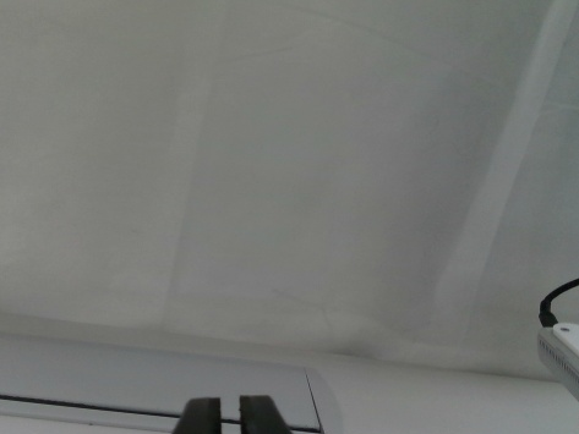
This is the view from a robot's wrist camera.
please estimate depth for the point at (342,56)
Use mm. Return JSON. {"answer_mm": 511}
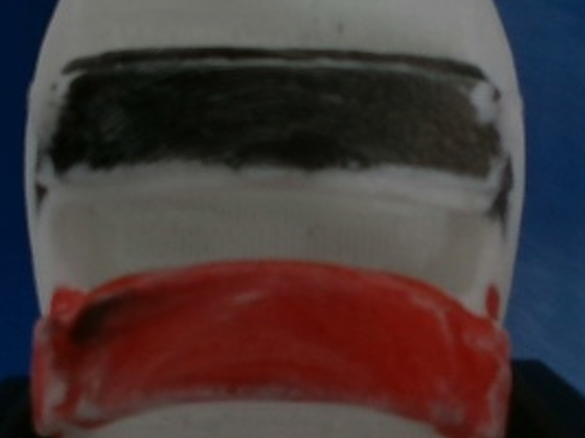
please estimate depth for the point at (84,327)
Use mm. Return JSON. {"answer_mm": 89}
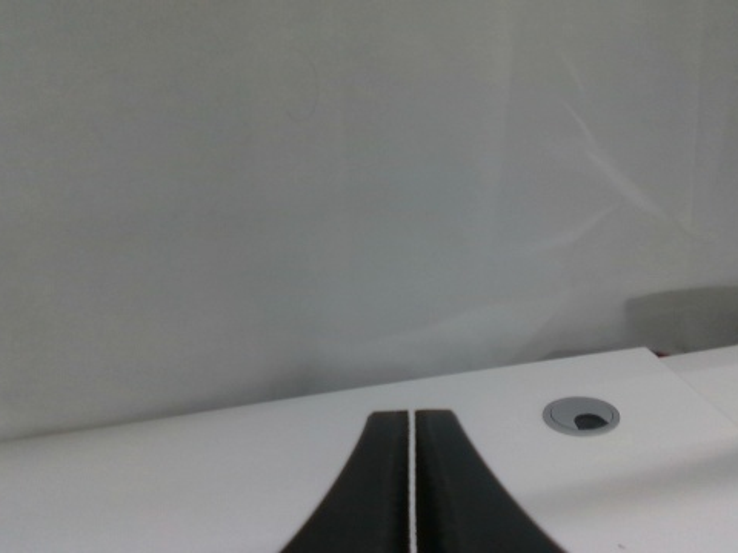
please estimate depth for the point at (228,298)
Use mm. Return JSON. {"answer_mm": 589}
